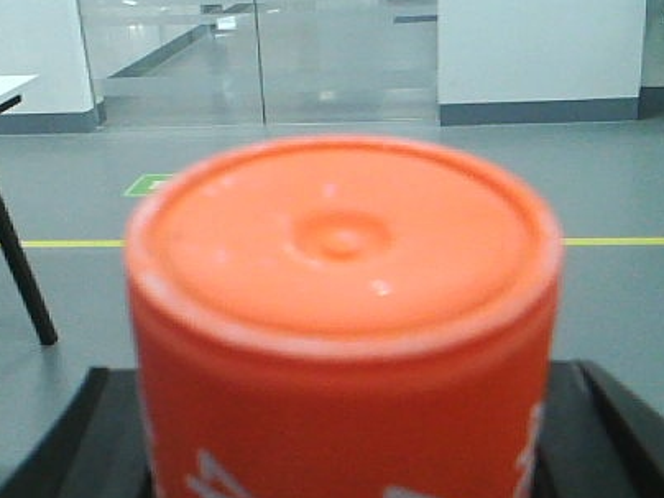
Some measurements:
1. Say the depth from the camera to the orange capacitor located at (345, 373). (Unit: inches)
roughly 2.7 in
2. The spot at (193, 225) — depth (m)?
roughly 0.084 m
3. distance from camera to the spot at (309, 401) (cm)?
roughly 7.1 cm
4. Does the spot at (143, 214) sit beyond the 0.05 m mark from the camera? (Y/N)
Y
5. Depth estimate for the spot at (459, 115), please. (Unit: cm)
roughly 409.4 cm
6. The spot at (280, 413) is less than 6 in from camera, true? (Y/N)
Y
